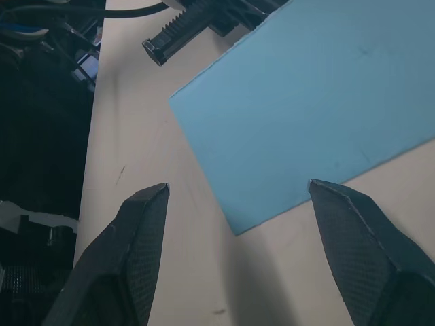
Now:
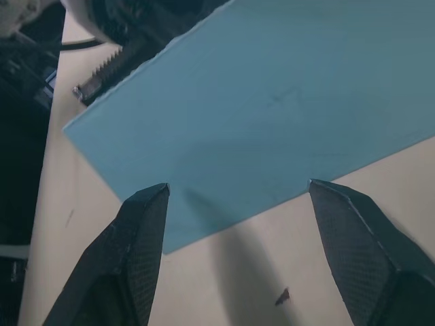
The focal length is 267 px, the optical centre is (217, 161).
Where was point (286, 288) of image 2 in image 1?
hidden
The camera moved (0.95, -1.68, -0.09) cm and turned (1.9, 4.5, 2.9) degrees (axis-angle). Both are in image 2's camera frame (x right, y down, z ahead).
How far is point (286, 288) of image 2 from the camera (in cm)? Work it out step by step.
In image 1: hidden, so can't triangulate
Depth ≈ 11.7 cm
